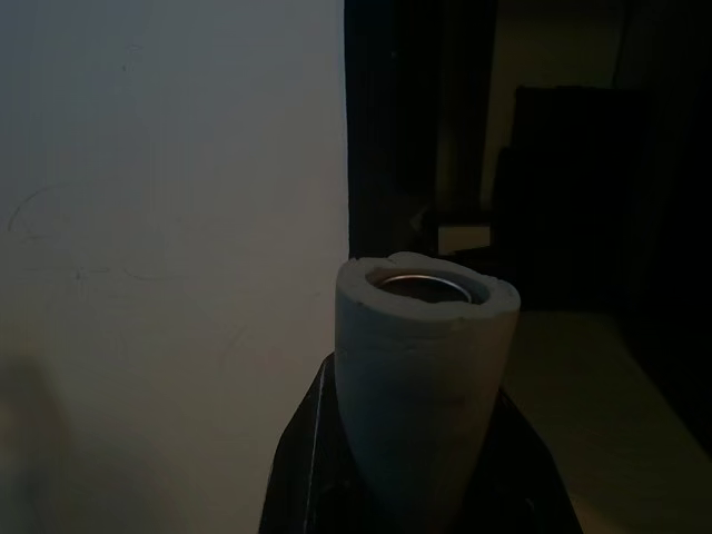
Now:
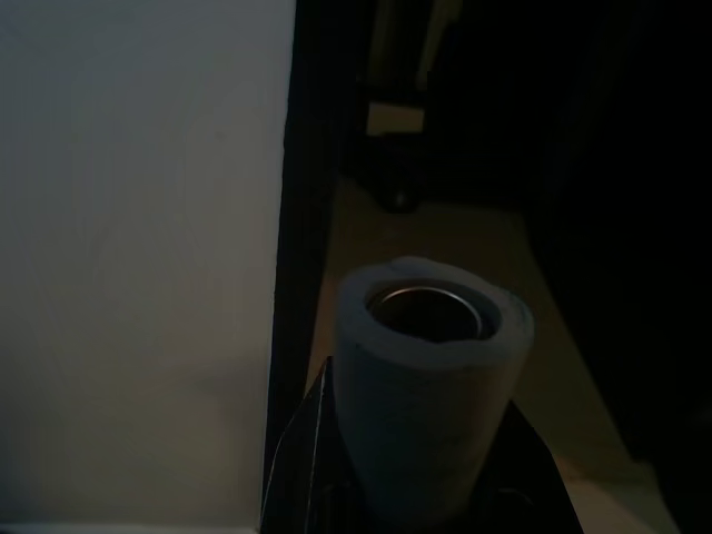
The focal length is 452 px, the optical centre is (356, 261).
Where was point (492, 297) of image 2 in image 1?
on the gripper
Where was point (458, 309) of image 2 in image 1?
moved
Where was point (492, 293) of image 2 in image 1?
on the gripper
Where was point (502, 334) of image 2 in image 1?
on the gripper
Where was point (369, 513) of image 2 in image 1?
on the gripper
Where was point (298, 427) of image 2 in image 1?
on the gripper
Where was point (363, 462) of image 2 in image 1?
on the gripper
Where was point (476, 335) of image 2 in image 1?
on the gripper
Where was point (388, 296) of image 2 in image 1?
moved
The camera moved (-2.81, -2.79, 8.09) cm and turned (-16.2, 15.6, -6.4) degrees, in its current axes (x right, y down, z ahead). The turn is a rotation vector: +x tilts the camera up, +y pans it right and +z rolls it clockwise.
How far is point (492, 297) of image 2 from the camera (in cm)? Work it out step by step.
Match in image 1: it moves with the camera, so can't triangulate
Estimated depth ≈ 7.1 cm
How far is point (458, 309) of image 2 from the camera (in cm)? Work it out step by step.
Match in image 1: it moved, so can't triangulate
Estimated depth ≈ 7.2 cm
